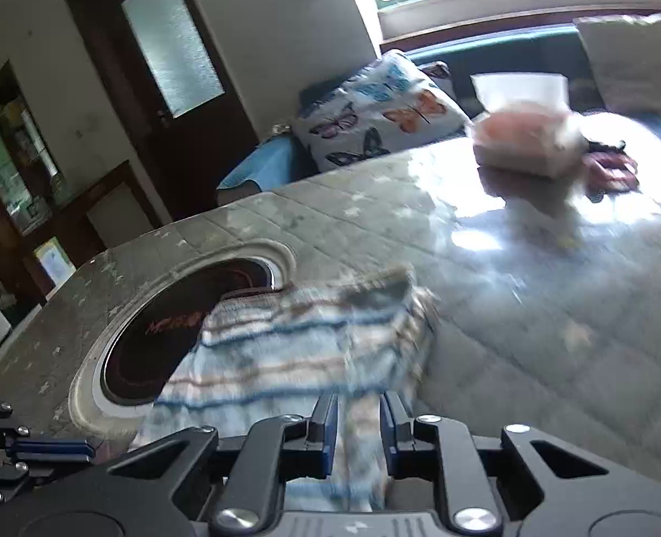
1. Where along the depth axis is the surface at x=278, y=82, counting from the camera in feet?
6.6 ft.
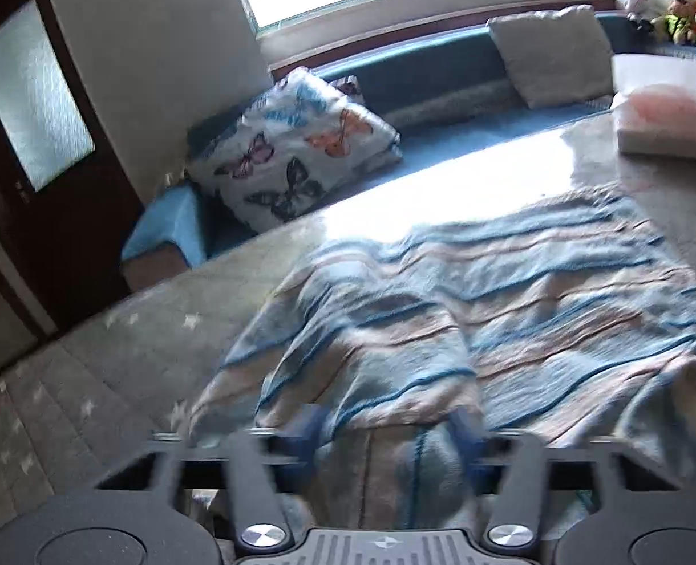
2. Where along the depth axis is the surface at x=346, y=159, counting from the camera in feet?
4.6 ft.
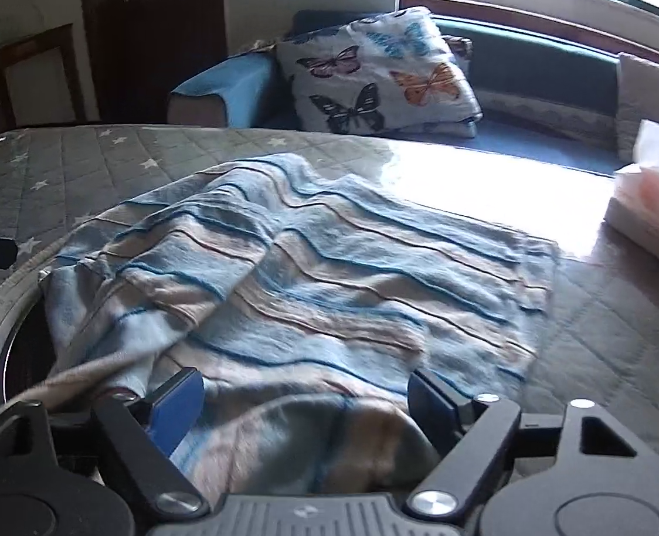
3. Where along the depth axis is the surface at x=18, y=12, counting from the camera in feet?
5.9 ft.
